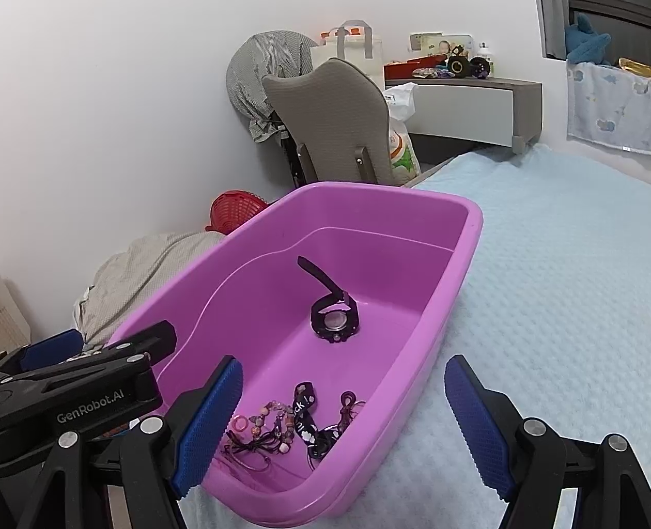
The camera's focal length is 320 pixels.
The distance between the camera and the spot at column 142, row 191 comes out to 105.1 cm.
Along the camera's viewing axis, the desk @ column 471, row 105 is 80.9 cm out.
The estimated depth of the light-blue blanket @ column 601, row 295 from the camera is 37.8 cm.
